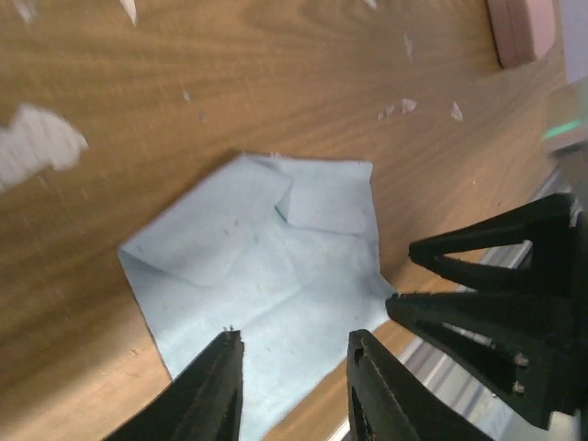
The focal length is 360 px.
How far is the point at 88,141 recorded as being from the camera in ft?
0.36

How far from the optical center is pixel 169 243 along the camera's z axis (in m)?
0.13

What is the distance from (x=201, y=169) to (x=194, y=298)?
0.159ft

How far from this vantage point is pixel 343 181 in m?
0.19

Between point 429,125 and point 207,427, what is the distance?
234 millimetres

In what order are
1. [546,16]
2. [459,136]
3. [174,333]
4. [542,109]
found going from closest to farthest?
[174,333], [459,136], [546,16], [542,109]

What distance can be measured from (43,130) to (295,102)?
0.10 meters

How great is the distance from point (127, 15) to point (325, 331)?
155mm

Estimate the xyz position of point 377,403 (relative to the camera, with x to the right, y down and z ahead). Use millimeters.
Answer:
(16, 35, 70)

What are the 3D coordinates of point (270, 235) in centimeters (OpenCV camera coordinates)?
(-1.0, 0.5, 15.8)

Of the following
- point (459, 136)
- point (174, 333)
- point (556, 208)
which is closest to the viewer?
point (174, 333)

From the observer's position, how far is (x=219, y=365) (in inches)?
2.93

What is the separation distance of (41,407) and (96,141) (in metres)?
0.08

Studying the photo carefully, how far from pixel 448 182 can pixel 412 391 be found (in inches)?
9.11

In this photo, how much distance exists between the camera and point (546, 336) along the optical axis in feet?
0.40

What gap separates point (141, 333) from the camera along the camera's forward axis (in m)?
0.12

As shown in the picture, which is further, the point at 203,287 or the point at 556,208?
the point at 556,208

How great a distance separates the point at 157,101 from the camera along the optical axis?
0.12 meters

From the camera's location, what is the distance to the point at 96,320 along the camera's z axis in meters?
0.11

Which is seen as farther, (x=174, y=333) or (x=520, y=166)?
(x=520, y=166)

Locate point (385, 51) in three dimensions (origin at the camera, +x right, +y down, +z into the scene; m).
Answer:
(0.055, -0.102, 0.211)

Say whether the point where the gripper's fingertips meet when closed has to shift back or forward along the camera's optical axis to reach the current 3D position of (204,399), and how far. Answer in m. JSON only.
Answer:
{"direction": "back", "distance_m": 0.031}

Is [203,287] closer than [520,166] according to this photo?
Yes

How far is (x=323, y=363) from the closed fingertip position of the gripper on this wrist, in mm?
93

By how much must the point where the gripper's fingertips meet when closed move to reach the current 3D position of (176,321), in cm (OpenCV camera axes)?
(-4.3, 0.1, 3.5)

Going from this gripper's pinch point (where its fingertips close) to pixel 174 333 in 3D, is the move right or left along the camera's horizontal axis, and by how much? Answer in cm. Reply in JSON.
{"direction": "left", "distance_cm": 4.4}

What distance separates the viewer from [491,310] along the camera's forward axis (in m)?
0.14
